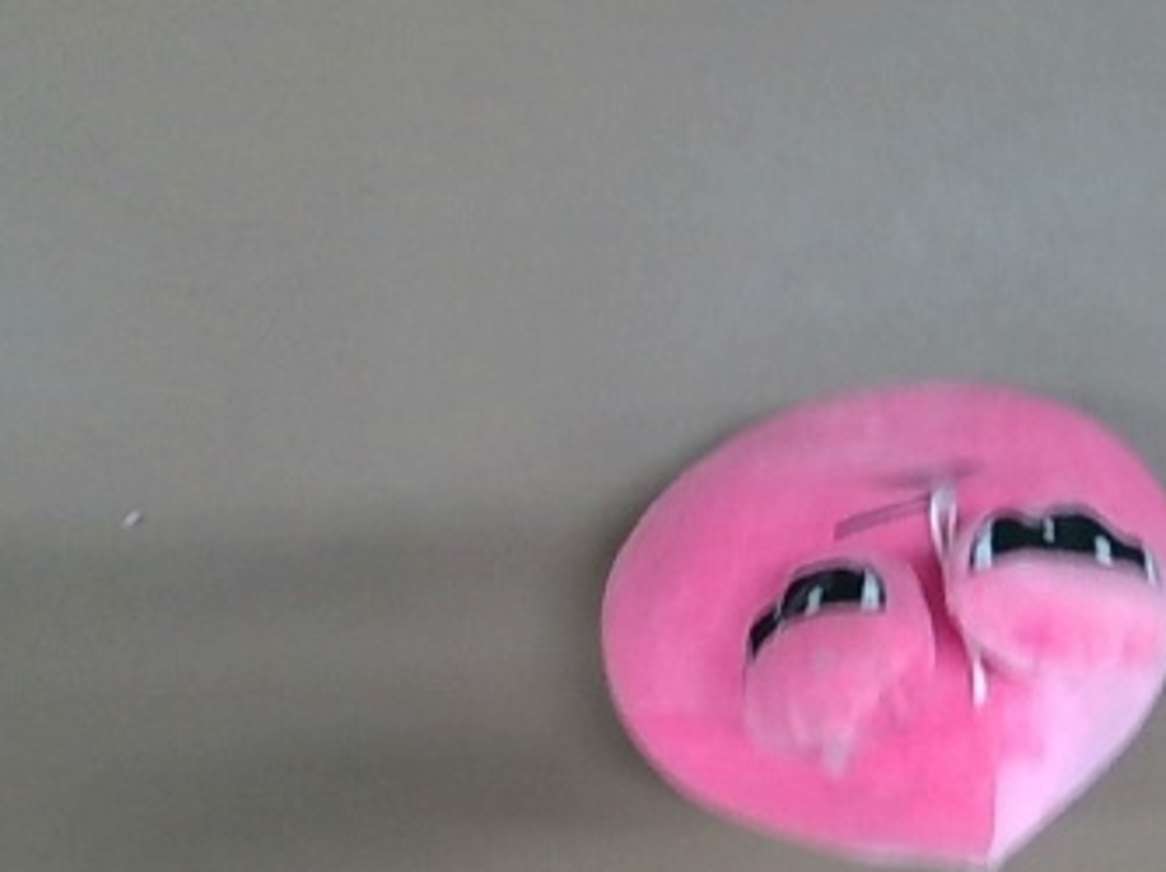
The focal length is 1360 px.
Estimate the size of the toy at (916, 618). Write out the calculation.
Real size ≈ 16.5 cm
Endpoints: (638, 525), (1153, 697)
Size in pixels = √((1153 − 638)² + (697 − 525)²) = 543 px
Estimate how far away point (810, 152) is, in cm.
48.6
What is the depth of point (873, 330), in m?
0.496
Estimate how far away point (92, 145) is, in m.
0.492
